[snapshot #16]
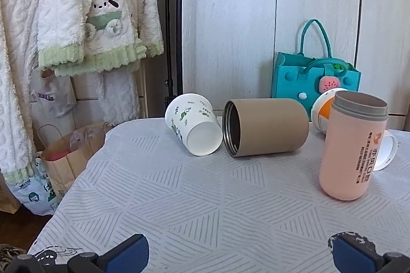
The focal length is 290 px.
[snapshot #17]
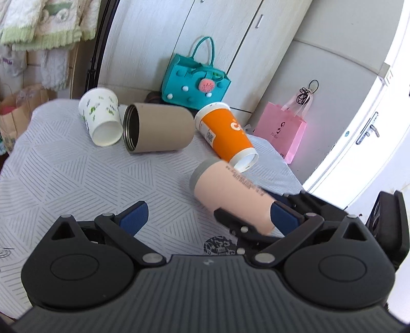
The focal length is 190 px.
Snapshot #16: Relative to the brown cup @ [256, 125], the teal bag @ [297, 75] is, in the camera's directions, 16.5 centimeters right, 24.8 centimeters up and 51.6 centimeters forward.
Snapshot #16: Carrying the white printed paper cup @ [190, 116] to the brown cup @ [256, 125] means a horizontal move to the right in the frame.
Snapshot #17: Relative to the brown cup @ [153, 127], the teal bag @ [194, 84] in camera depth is farther.
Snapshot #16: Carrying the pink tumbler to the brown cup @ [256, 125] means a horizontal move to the left in the frame.
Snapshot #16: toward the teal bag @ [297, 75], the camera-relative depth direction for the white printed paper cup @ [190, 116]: farther
